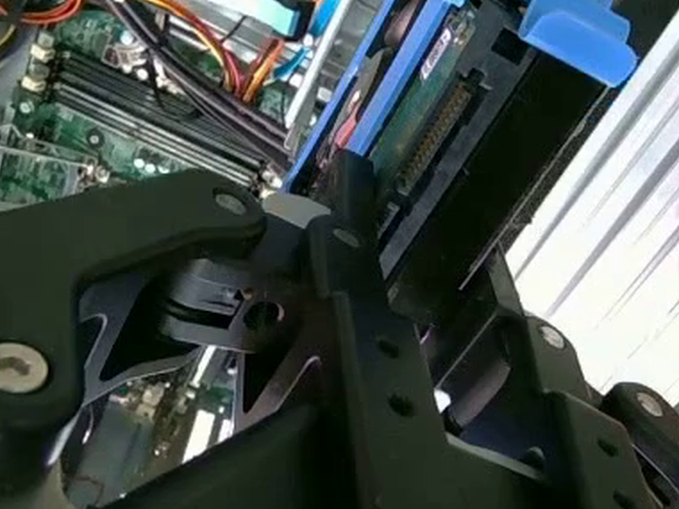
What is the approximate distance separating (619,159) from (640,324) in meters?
0.134

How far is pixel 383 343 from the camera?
92mm

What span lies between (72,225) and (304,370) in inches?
1.38

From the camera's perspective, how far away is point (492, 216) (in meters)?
0.127

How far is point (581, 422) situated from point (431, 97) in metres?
0.065

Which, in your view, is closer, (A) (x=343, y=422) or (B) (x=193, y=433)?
(A) (x=343, y=422)

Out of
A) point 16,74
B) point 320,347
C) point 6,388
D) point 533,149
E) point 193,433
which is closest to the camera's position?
point 6,388

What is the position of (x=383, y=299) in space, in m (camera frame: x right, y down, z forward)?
(0.006, 0.006, 0.101)

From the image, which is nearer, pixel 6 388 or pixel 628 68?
pixel 6 388

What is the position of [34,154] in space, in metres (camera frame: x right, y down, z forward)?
(-0.185, -0.061, 0.433)

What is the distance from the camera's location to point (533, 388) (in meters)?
0.107

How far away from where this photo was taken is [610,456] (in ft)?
0.297

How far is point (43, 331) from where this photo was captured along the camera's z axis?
7.2 centimetres

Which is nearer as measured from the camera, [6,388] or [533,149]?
[6,388]

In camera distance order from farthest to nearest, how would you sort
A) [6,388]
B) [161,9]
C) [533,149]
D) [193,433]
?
[193,433], [161,9], [533,149], [6,388]

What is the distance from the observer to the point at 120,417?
0.490m

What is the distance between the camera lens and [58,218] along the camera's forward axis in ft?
0.291

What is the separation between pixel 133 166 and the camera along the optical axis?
0.449 m

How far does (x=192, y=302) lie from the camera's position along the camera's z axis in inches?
4.13

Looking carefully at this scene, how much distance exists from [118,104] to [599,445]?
39.1cm

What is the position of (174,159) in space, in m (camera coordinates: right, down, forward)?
(-0.103, -0.059, 0.444)

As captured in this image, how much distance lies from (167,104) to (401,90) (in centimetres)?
30.6

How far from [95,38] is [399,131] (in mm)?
329
